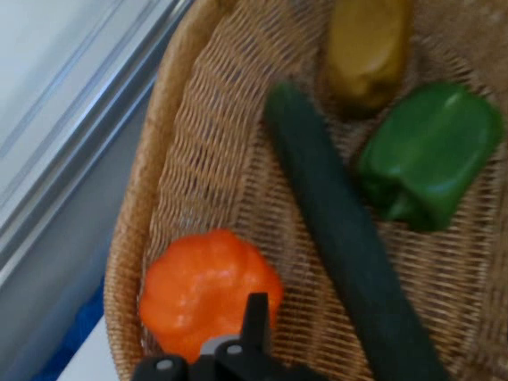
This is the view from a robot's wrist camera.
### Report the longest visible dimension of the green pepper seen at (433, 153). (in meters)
about 0.089 m

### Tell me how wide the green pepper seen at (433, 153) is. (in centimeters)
about 6.0 cm

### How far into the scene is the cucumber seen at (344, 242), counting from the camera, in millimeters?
about 304 mm

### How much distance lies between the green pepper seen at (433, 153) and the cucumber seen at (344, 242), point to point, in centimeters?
about 7.0 cm

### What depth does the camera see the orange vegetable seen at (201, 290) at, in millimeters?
about 294 mm

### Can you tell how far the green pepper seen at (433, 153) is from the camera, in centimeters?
about 29.8 cm

